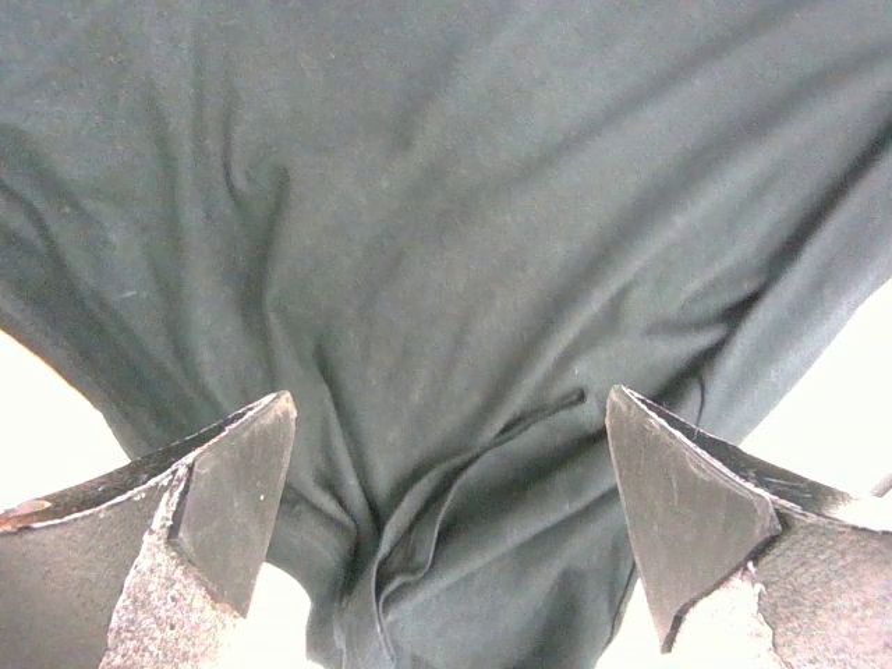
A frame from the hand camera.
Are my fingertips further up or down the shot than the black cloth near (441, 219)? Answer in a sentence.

In the shot, the fingertips appear further down.

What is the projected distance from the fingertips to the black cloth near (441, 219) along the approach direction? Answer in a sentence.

The along-axis distance from the fingertips to the black cloth near (441, 219) works out to 13.2cm.

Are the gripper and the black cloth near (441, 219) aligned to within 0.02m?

No.

